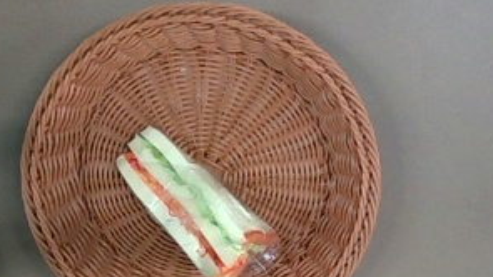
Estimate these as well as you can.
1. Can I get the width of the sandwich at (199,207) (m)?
0.055
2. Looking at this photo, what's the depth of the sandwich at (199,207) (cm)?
49.2
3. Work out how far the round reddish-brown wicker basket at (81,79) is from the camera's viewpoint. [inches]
20.5
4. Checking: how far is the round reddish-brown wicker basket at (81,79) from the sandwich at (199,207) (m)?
0.143
